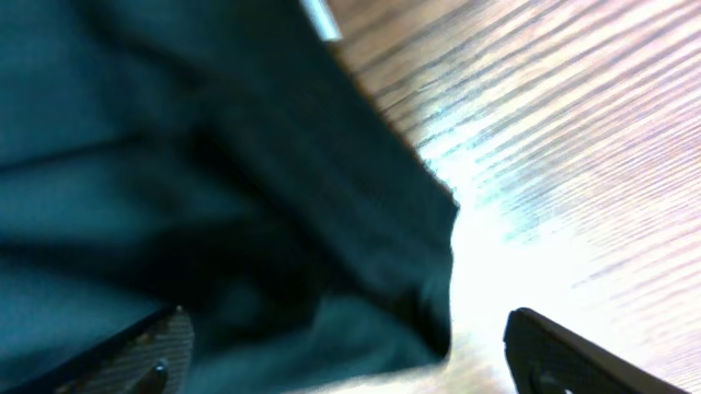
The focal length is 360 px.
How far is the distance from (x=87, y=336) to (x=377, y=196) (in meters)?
0.13

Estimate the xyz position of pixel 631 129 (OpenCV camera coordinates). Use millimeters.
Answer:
(98, -23, 121)

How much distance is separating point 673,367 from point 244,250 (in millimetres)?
261

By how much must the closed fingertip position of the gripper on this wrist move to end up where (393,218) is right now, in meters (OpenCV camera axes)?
(0.017, -0.026, 0.038)

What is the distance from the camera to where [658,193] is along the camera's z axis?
5.43 inches

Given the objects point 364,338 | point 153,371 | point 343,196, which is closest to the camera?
point 153,371

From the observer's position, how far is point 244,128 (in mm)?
109

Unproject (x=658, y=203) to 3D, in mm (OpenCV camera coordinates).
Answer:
(124, 3, 140)

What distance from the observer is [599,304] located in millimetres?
174

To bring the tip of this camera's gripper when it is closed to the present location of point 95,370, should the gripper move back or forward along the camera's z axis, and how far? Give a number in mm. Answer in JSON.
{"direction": "back", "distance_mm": 34}

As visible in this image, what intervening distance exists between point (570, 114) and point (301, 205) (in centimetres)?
9.5

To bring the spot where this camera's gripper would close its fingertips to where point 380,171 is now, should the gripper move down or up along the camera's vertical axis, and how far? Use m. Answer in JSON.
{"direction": "up", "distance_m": 0.043}

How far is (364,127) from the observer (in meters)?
0.11

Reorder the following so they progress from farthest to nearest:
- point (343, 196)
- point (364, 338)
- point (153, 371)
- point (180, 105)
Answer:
point (364, 338) → point (343, 196) → point (180, 105) → point (153, 371)

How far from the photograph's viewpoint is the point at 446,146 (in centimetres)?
11.9

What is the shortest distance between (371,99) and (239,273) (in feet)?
0.28

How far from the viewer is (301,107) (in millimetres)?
107

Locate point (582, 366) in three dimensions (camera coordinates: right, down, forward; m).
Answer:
(0.043, 0.032, 0.065)

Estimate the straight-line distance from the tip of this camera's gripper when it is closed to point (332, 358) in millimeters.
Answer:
74

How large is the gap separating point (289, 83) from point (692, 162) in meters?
0.15

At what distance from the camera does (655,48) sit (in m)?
0.11

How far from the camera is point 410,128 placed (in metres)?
0.12

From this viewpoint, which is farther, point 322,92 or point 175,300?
point 175,300

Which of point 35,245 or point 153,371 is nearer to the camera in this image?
point 153,371

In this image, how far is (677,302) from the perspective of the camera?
0.582 ft

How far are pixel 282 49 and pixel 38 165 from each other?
0.08 metres

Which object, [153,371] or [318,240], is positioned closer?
[153,371]
